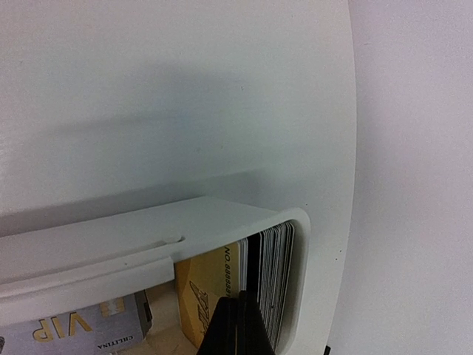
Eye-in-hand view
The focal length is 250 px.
Input: If I drag the gold card seen at (x=203, y=288) straight toward the grey card marked VIP seen at (x=74, y=329), which way does it move in the image, right or left?
Output: left
Input: To stop the grey card marked VIP seen at (x=74, y=329) from being pushed sideways into the gold card seen at (x=203, y=288), which side of the grey card marked VIP seen at (x=74, y=329) should a stopper go on, right or left, as the camera sees it?
Output: right
